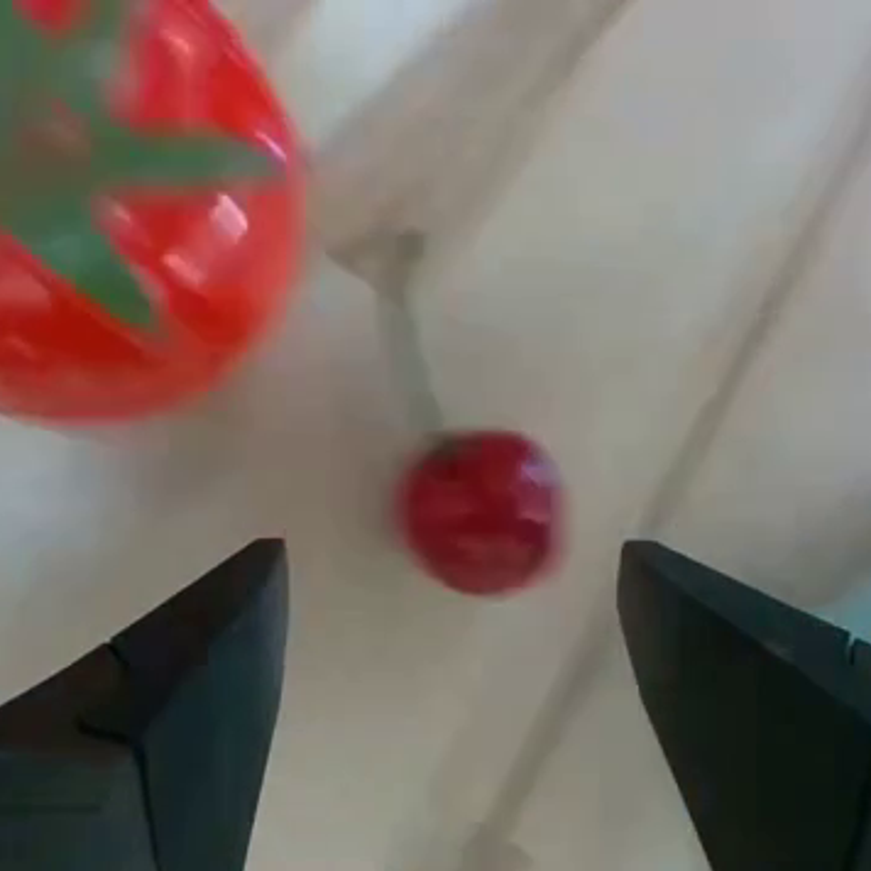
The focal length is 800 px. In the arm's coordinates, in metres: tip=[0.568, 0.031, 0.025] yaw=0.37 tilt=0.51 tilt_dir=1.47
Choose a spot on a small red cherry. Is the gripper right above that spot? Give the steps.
Small red cherry: at (478, 512)
Spot straight below the gripper: (430, 563)
Gap right in the image: about 0.006 m
Gap up in the image: about 0.008 m
Image right, in the arm's axes = (cos(yaw), sin(yaw)) = (cos(0.37), sin(0.37)) = (0.932, 0.362)
Image up, in the arm's axes = (-sin(yaw), cos(yaw)) = (-0.362, 0.932)
Move = gap right * image right + gap up * image up = 0.006 * (0.932, 0.362) + 0.008 * (-0.362, 0.932) = (0.003, 0.010) m
New position = tip + move = (0.568, 0.031) + (0.003, 0.010) = (0.571, 0.041) m
Distance to move = sqrt(0.003^2 + 0.010^2) = 0.010 m
Lined up (within 0.02 m)? 0.010 < 0.02, so yes
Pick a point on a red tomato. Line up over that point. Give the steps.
Red tomato: at (42, 201)
Spot straight below the gripper: (430, 563)
Gap right in the image: about -0.054 m
Gap up in the image: about 0.039 m
Image right, in the arm's axes = (cos(yaw), sin(yaw)) = (cos(0.37), sin(0.37)) = (0.932, 0.362)
Image up, in the arm's axes = (-sin(yaw), cos(yaw)) = (-0.362, 0.932)
Move = gap right * image right + gap up * image up = -0.054 * (0.932, 0.362) + 0.039 * (-0.362, 0.932) = (-0.064, 0.017) m
New position = tip + move = (0.568, 0.031) + (-0.064, 0.017) = (0.504, 0.048) m
Distance to move = sqrt((-0.064)^2 + 0.017^2) = 0.066 m
Lined up already (within 0.02 m)? 0.066 >= 0.02, so no
